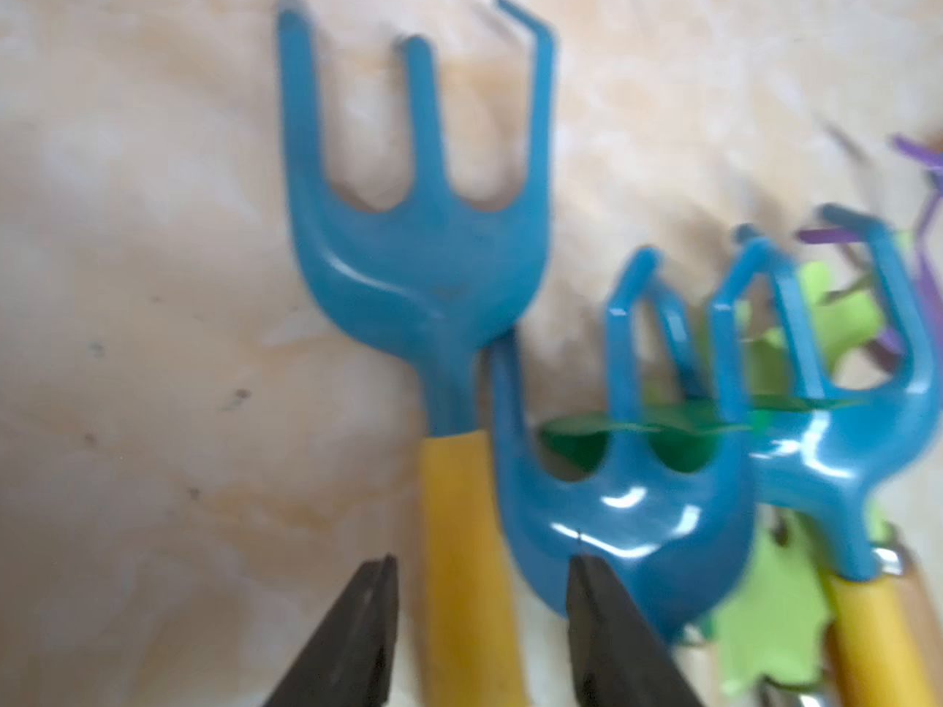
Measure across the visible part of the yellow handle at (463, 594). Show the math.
True span ≈ 2.1 cm
Endpoints: (423, 600), (511, 589)
Span in pixels = √((511 - 423)² + (600 - 589)²) = 89 px
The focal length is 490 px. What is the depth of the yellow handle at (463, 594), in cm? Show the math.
Depth = focal length × true span / span in pixels = 490 × 2.1 / 89 = 11.6 cm
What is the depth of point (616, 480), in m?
0.130
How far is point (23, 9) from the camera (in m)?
0.116
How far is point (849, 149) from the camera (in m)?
0.231
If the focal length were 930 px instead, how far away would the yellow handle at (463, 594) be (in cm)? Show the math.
Depth = focal length × true span / span in pixels = 930 × 2.1 / 89 = 21.9 cm
